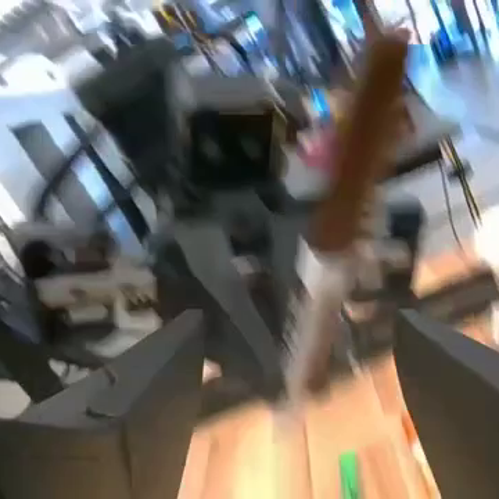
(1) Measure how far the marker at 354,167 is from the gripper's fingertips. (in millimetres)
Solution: About 44 millimetres from the marker at 354,167.
